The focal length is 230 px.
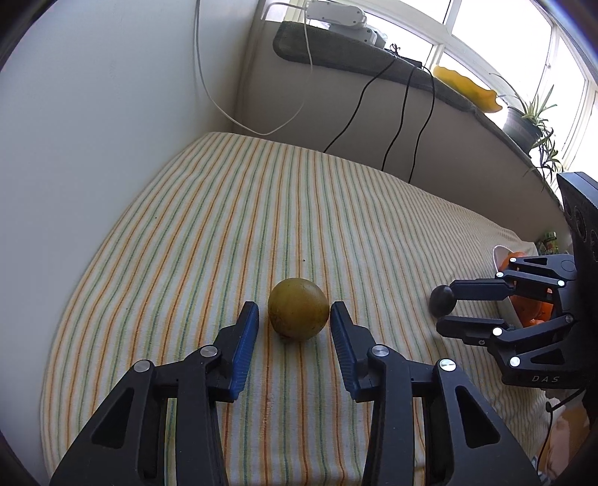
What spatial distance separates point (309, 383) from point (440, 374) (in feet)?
0.219

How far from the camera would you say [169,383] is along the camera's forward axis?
61 mm

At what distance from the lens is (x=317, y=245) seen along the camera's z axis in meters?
0.174

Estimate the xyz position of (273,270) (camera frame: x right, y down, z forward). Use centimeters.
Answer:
(-1.4, 1.4, 15.0)

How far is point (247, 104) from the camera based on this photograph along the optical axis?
0.376 metres

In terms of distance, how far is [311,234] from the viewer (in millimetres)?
180

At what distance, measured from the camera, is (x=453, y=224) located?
270 mm

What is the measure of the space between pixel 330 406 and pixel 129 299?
0.416 feet

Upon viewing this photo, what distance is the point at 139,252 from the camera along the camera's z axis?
0.129 metres

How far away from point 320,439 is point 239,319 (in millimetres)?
74

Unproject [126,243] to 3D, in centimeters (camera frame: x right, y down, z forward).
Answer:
(-11.9, -0.4, 13.1)

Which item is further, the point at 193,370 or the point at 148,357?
the point at 148,357

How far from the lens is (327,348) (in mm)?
121

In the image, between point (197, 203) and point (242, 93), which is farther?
point (242, 93)

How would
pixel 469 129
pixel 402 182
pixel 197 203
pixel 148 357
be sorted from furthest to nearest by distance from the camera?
pixel 469 129
pixel 402 182
pixel 197 203
pixel 148 357

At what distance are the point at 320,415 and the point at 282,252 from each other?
0.356ft

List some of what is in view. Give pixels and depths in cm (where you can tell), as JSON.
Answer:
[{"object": "striped cloth", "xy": [224, 209], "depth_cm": 17.6}, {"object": "white cable", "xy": [203, 83]}, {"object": "yellow-green round fruit", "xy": [298, 313], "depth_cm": 10.9}, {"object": "plum", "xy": [441, 299], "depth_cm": 15.2}]

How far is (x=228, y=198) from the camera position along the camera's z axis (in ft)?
0.611
